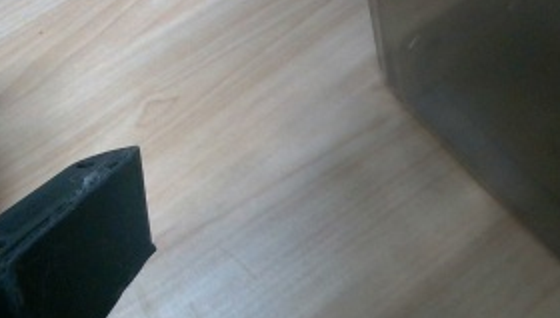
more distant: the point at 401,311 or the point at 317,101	the point at 317,101
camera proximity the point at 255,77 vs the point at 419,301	the point at 419,301
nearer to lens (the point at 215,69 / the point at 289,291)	the point at 289,291
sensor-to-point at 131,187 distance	85 millimeters
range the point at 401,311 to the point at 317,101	90 millimeters
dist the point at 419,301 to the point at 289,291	43 millimeters
